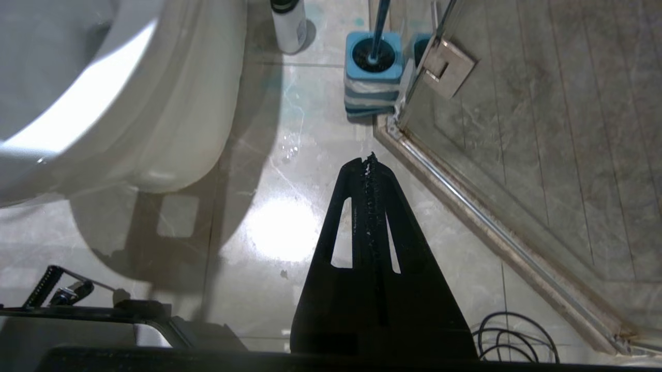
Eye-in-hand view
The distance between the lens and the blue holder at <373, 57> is 0.60 m.
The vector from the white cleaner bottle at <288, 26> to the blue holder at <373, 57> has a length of 0.22 m.
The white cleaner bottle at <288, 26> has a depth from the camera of 0.70 m.
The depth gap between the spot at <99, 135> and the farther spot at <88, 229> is 0.37 m.
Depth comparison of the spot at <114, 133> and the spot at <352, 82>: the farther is the spot at <352, 82>.
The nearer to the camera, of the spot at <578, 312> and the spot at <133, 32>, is the spot at <133, 32>.
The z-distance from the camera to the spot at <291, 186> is 0.69 m.
